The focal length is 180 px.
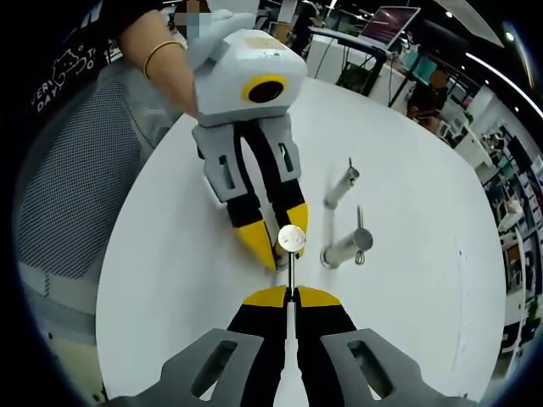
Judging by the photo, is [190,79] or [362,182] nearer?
[190,79]

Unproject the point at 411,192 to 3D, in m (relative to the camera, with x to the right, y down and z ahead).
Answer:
(0.233, -0.026, 0.266)

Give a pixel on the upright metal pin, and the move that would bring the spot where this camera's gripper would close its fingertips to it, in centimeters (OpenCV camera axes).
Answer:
[291, 239], offset (0.2, -4.0, -0.8)

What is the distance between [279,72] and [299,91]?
0.031 metres

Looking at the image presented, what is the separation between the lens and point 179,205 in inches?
7.13

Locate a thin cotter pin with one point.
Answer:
(291, 270)

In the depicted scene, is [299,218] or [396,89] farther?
[396,89]

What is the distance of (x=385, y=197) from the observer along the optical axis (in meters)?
0.243

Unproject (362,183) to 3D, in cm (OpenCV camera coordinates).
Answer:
(11.8, -3.4, 24.7)

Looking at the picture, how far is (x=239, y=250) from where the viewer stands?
0.172 m

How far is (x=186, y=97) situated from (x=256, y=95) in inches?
3.20

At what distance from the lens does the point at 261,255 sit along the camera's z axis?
134mm

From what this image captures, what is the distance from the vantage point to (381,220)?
222mm

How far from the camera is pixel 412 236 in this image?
0.717 feet

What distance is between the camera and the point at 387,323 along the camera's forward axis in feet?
0.502

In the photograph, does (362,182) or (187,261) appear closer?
(187,261)

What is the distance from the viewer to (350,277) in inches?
6.95

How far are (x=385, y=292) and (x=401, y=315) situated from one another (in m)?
0.047

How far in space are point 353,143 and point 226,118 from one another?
0.817ft
